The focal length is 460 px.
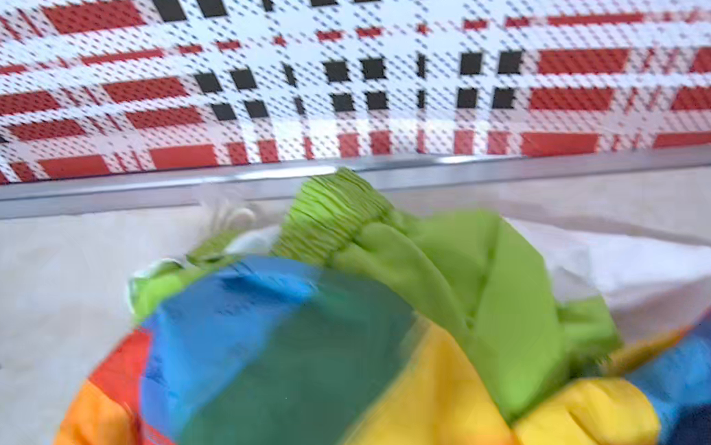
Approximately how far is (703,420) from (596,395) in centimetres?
8.2

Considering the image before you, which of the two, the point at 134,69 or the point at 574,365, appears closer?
the point at 574,365

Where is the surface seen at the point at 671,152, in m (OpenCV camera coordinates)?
(0.285, -0.057, 0.406)

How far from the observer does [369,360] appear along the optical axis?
0.584 ft

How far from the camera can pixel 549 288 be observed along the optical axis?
235 mm

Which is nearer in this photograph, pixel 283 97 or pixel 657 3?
pixel 657 3

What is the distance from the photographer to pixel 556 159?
419mm

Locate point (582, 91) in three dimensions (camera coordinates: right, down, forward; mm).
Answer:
(190, -100, 383)

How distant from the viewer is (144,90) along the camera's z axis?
41.1 centimetres

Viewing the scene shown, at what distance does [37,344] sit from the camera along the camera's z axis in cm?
37.4

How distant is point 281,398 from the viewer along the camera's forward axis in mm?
168

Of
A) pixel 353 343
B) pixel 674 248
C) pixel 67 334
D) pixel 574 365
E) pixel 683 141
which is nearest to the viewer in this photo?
pixel 353 343

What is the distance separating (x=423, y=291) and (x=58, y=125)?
0.392 metres

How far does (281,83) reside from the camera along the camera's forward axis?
1.320 feet

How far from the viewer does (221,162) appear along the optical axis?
0.468m

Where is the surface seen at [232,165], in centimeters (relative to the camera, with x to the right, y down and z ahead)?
(-11.8, -5.0, 46.3)

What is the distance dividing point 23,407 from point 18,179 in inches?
9.68

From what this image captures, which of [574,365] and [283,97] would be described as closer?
[574,365]

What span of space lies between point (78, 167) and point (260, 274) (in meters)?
0.371

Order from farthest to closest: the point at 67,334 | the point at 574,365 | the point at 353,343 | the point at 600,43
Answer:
1. the point at 67,334
2. the point at 600,43
3. the point at 574,365
4. the point at 353,343

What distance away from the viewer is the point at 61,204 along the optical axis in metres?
0.456

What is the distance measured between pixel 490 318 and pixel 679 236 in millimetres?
225

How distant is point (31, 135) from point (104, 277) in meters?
0.163
